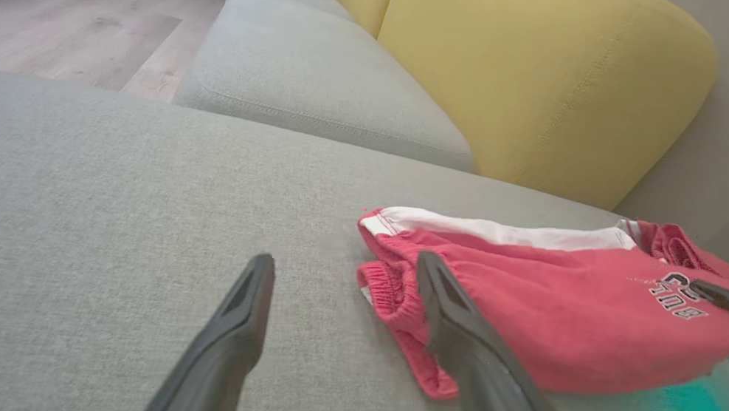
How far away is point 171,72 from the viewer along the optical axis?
138.0 cm

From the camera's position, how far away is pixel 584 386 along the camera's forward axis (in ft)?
0.687

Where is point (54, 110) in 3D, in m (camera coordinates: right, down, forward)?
(-0.274, -0.085, 0.302)

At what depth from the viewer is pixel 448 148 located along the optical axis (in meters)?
0.703

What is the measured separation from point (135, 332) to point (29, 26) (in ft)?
5.896

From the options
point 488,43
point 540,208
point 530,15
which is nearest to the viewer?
point 540,208

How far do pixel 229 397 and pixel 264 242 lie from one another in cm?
18.2

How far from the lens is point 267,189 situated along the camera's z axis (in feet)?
0.966

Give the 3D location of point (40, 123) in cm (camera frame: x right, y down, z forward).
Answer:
(-26.6, -6.9, 27.9)

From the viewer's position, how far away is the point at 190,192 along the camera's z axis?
260mm

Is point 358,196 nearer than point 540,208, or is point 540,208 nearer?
point 358,196

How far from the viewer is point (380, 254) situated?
240mm

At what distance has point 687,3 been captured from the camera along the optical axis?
77.9 cm

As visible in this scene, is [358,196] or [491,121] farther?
[491,121]

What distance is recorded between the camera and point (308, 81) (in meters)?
0.648

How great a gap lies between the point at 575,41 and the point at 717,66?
0.269 meters

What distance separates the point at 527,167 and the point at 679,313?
48.2cm

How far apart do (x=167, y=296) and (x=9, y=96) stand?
0.934 ft

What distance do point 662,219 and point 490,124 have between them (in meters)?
0.393

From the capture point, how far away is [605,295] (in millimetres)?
254

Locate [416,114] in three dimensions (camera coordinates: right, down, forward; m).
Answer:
(0.100, -0.175, 0.719)

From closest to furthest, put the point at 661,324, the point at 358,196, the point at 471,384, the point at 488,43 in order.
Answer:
the point at 471,384, the point at 661,324, the point at 358,196, the point at 488,43

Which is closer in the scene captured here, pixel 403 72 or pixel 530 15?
pixel 530 15
